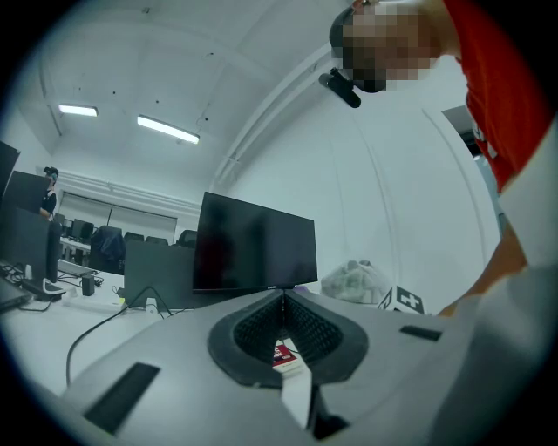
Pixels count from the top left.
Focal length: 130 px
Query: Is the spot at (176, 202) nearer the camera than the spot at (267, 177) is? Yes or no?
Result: No
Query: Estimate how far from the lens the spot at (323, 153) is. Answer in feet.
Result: 3.7 ft
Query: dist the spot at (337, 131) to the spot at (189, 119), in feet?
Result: 9.0 ft
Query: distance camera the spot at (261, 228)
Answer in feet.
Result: 1.8 ft
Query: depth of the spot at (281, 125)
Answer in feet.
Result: 6.1 ft
